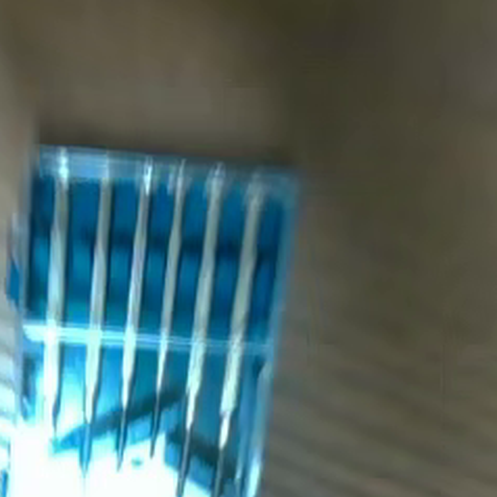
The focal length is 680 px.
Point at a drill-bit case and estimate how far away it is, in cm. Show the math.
Position in the image: (147, 232)
Endpoints: (18, 370), (267, 395)
Span in pixels = √((267 - 18)² + (395 - 370)²) = 250 px
Physical span ≈ 7.2 cm
Depth = focal length × physical span / span in pixels = 680 × 7.2 / 250 = 19.6 cm
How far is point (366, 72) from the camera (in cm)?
18.2
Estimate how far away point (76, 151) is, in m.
0.184
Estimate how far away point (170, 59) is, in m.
0.180
